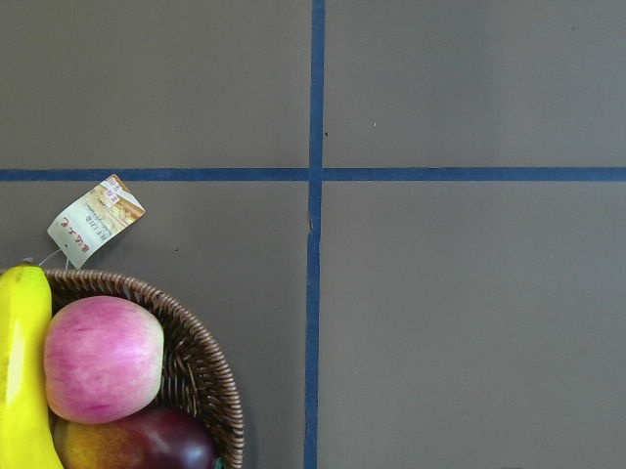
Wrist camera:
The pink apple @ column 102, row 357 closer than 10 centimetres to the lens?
No.
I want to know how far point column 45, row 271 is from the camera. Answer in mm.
327 millimetres.
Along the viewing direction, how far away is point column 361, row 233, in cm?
35 centimetres.
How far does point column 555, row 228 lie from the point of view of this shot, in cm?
33 centimetres.
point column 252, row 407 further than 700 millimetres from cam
No.
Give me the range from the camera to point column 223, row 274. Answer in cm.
36 centimetres.
